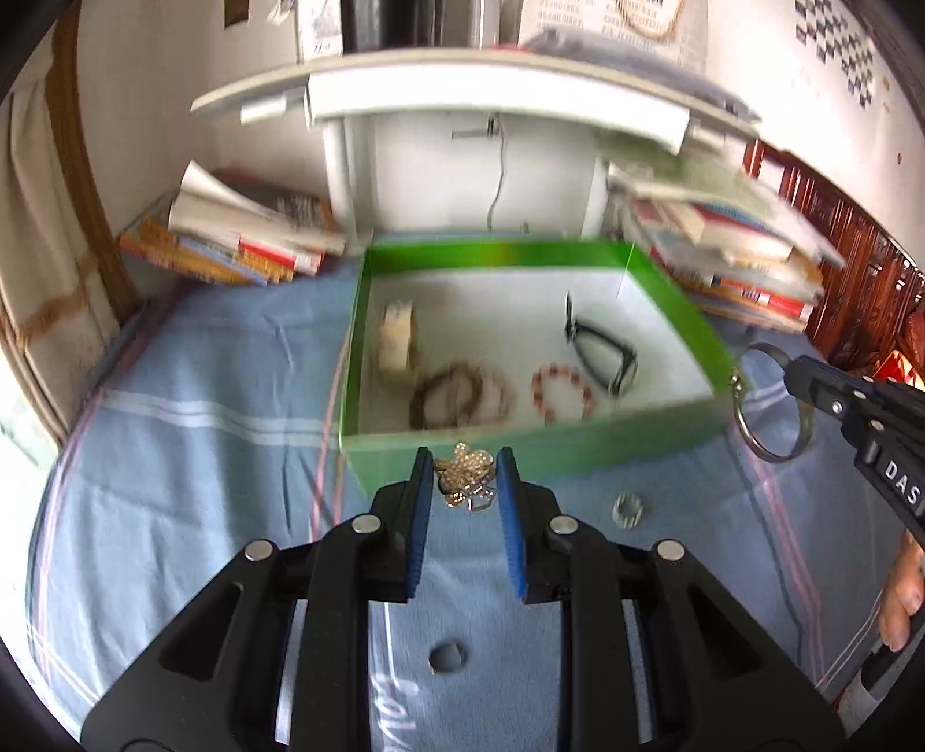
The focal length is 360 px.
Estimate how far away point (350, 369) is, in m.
0.205
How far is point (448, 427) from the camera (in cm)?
25.7
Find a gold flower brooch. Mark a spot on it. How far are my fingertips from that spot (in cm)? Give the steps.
Where the fingertips would meet: at (461, 459), depth ≈ 13.1 cm
Gold flower brooch: at (466, 467), depth ≈ 12.1 cm
Ahead = object depth − fingertip depth = 12.1 − 13.1 = -1.0 cm
Right of the fingertips ≈ 0.2 cm
Down from the fingertips ≈ 0.0 cm
Total distance = √(ahead² + right² + down²) = √((-1.0)² + 0.2² + 0.0²) = 1.0 cm
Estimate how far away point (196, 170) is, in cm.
23.7
